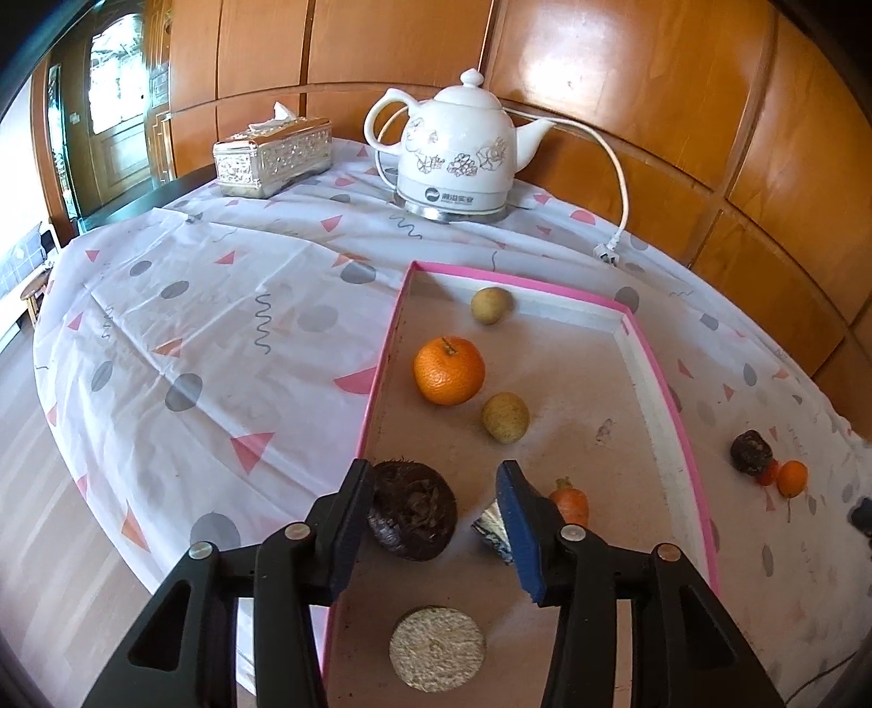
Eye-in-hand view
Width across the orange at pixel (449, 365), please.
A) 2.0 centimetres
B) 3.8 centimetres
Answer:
B
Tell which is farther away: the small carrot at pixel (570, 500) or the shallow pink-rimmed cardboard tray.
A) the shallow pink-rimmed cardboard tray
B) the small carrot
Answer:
A
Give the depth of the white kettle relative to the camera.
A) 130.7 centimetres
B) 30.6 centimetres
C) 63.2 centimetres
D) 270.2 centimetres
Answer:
B
